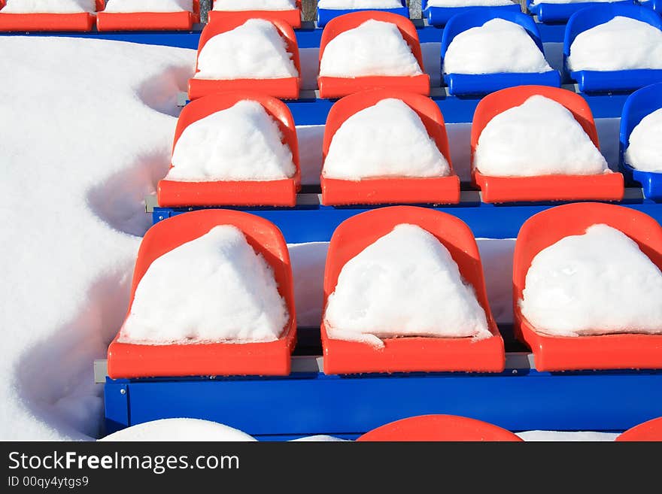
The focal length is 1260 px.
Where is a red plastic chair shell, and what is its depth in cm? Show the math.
Pixel: (439, 430)
Endpoints: (356, 439), (520, 439)
Span in pixels = 520 - 356 = 164 px
True span ~ 35.0 cm
Depth = focal length * true span / span in pixels = 1260 * 35.0 / 164 = 268.9 cm
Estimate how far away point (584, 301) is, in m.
3.217
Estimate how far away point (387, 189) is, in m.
3.762
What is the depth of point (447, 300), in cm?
319.5
